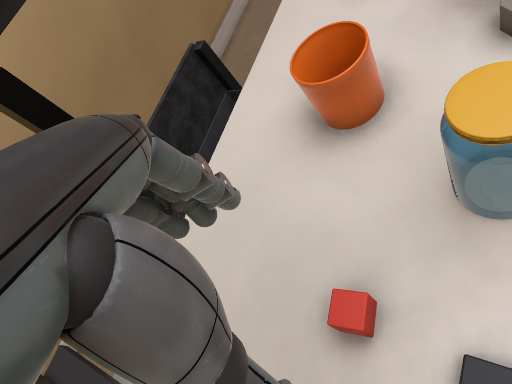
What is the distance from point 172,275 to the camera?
9.1 centimetres

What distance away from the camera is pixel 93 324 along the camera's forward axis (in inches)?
3.19

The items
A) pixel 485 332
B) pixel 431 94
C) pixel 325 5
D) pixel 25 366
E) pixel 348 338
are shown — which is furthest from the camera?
pixel 325 5

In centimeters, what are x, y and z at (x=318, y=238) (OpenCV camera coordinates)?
(6.8, 5.1, 40.5)

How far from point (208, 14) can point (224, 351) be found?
2.207 m

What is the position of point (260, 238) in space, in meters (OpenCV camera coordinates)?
(0.005, 0.056, 0.444)

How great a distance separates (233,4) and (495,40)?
2.030 metres

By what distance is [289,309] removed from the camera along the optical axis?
0.383 meters

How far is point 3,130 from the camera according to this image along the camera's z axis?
1.317 meters

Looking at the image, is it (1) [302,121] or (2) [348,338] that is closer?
(2) [348,338]

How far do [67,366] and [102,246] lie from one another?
504mm

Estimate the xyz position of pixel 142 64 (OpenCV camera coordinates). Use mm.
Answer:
(-535, -601, 1741)

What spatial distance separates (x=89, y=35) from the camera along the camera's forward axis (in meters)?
1.528

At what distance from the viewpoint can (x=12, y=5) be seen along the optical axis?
589mm

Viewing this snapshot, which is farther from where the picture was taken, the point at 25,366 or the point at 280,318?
the point at 280,318

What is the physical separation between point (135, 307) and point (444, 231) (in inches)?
12.91

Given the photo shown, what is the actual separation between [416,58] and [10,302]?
49.1 cm

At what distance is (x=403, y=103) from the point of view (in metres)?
0.431

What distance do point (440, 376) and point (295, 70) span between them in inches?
13.17

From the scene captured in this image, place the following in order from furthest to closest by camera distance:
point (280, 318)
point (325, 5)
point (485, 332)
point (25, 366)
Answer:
1. point (325, 5)
2. point (280, 318)
3. point (485, 332)
4. point (25, 366)

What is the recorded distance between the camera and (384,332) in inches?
12.91

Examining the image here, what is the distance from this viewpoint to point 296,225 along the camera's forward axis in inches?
16.80

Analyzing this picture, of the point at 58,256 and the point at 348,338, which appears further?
the point at 348,338
